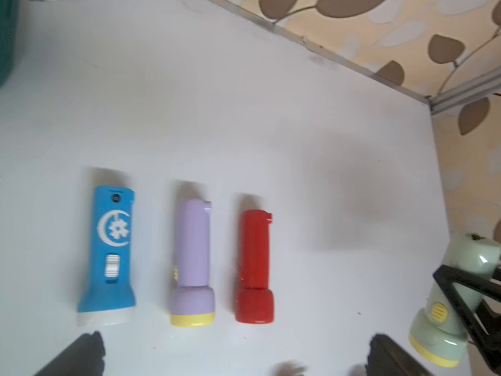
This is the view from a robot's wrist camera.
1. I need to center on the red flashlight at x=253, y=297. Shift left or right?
Looks like right.
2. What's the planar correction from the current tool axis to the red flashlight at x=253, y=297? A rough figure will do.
To center the red flashlight at x=253, y=297 on the tool axis, the gripper moves 2 cm right and 14 cm down.
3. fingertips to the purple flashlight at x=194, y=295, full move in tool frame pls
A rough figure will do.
Move 4 cm left, 12 cm down and 13 cm forward.
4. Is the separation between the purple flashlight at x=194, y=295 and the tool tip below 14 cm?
no
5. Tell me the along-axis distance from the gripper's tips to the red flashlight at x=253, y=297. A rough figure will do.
16 cm ahead.
